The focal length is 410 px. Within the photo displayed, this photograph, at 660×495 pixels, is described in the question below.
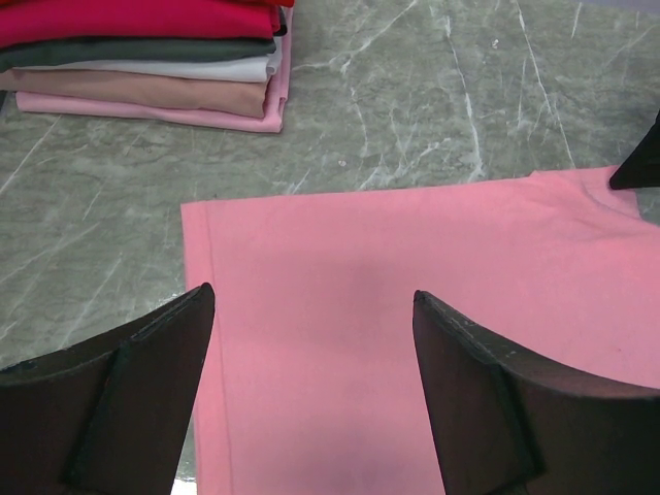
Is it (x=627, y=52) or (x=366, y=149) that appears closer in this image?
(x=366, y=149)

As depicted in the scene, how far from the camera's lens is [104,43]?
32.7 centimetres

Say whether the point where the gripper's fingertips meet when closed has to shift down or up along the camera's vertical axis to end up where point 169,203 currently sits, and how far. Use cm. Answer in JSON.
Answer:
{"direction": "up", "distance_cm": 6.1}

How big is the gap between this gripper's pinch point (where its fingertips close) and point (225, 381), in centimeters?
21.8

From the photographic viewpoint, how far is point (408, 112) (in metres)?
0.433

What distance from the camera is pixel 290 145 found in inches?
15.91

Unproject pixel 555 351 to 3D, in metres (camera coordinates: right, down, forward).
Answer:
(0.211, 0.094, 0.373)

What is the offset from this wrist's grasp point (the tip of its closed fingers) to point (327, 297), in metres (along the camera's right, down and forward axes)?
(0.005, 0.025, 0.212)

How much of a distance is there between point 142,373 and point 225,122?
0.334 m

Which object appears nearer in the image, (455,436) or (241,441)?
(455,436)

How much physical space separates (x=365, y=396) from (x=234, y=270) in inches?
6.17

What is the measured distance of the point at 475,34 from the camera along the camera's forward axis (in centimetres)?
47.8

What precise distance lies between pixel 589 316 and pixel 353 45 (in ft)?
1.230

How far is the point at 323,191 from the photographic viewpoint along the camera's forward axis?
0.394 metres

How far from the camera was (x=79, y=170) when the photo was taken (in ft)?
1.214

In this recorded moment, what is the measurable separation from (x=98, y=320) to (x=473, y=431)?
33.4 cm

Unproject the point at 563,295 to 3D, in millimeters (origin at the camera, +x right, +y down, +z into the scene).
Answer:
(229, 44, 390)

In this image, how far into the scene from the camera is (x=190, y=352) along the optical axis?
0.126 m

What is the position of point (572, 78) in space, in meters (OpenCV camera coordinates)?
(0.292, -0.205, 0.477)

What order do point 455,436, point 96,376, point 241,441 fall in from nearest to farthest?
point 96,376
point 455,436
point 241,441

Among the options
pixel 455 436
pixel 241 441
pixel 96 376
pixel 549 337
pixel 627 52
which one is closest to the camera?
pixel 96 376

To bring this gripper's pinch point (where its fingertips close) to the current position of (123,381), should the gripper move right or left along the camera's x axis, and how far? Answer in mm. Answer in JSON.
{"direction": "left", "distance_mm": 38}

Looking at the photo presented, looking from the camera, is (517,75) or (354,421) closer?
(354,421)

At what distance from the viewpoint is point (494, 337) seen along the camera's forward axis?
9.9cm

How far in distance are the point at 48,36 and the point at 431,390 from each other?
381mm

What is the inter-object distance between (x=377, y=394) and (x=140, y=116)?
1.104 ft

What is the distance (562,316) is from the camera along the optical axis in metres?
0.384
